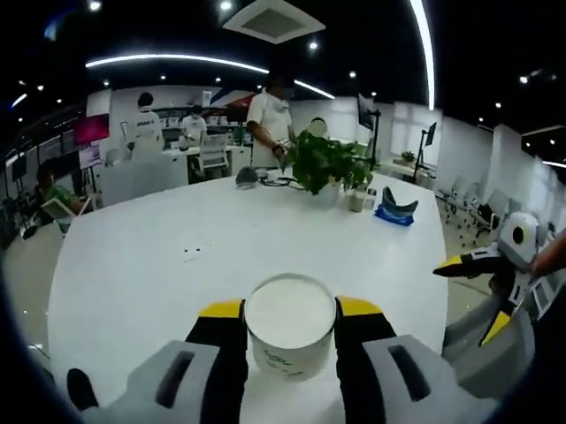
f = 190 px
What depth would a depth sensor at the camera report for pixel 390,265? about 0.44 metres
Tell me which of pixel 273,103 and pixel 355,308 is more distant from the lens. pixel 273,103
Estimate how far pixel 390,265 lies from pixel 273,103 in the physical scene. about 1.47 metres
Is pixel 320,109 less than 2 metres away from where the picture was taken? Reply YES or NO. NO
